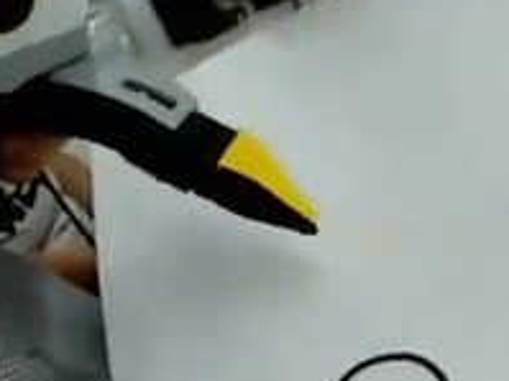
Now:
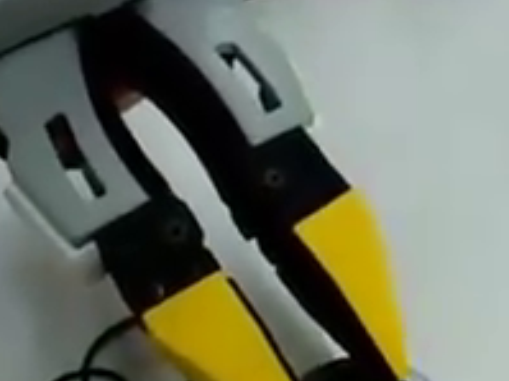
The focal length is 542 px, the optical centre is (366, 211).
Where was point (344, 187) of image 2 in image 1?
moved
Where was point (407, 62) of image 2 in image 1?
out of view
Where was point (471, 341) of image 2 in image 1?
out of view
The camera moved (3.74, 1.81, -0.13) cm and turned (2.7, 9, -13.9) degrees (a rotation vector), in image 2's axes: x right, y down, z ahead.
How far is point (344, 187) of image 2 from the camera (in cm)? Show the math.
Match in image 1: it moved, so can't triangulate
Estimated depth ≈ 13.3 cm
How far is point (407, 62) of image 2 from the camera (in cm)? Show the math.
Match in image 1: out of view, so can't triangulate
Estimated depth ≈ 35.4 cm
